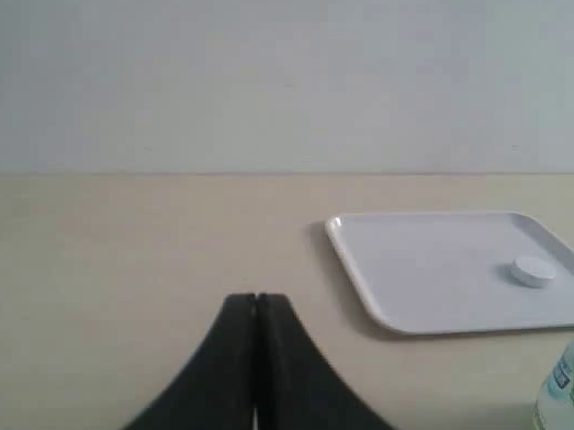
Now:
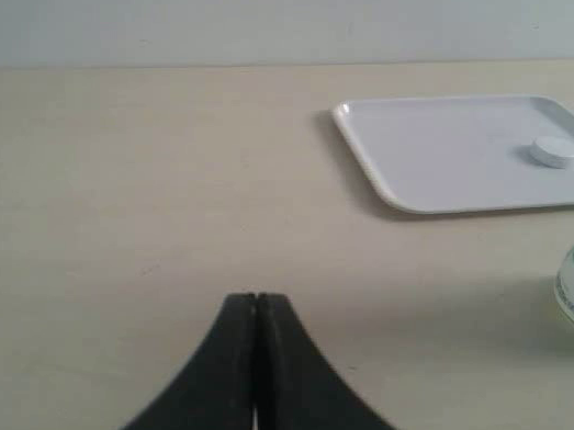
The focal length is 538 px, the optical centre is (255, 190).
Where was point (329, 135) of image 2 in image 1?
[322, 249]
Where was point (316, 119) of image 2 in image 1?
[309, 232]
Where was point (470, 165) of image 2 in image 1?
[454, 283]
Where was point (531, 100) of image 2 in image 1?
[512, 217]
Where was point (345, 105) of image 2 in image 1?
[337, 218]
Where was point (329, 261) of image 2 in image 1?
hidden
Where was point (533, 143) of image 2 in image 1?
[514, 262]
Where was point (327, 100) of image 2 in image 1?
[321, 212]
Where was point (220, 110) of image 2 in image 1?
[220, 220]
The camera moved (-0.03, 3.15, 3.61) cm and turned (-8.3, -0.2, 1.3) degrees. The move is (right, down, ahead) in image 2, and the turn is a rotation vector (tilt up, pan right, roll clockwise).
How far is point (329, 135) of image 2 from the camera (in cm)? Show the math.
Same point in image 1: (322, 249)
Lens distortion: small
Without the rotation = (322, 249) rotated by (8.3, 0.2, -1.3) degrees = (324, 169)
Shift in y = 169 - 135 = 34 px
Pixels from centre = 169 - 190 = -21 px
Depth = (focal length · move down - pixels from centre · move ahead) / shift = (538 · 3.15 - (-21) · 3.61) / 34 = (1694.7 - (-75.81)) / 34 = 1770.51 / 34 = 52.1 cm
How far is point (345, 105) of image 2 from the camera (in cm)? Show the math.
Same point in image 1: (337, 218)
Lens distortion: small
Without the rotation = (337, 218) rotated by (8.3, 0.2, -1.3) degrees = (339, 138)
Shift in y = 138 - 105 = 33 px
Pixels from centre = 138 - 190 = -52 px
Depth = (focal length · move down - pixels from centre · move ahead) / shift = (538 · 3.15 - (-52) · 3.61) / 33 = (1694.7 - (-187.72)) / 33 = 1882.42 / 33 = 57.0 cm
